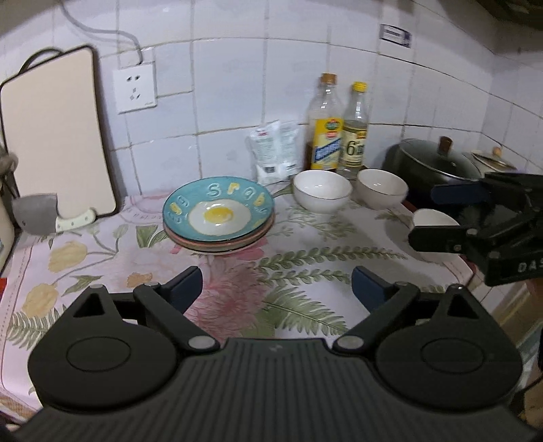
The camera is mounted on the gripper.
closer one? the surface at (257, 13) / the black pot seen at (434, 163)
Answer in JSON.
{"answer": "surface at (257, 13)"}
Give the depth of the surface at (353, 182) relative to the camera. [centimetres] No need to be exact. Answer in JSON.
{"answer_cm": 62}
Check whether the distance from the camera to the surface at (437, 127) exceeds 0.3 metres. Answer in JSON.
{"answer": true}
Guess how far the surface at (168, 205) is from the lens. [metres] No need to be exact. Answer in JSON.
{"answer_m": 0.44}
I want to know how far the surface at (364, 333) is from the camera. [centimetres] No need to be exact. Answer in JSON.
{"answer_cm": 6}
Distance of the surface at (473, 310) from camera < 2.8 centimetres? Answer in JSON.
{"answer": false}
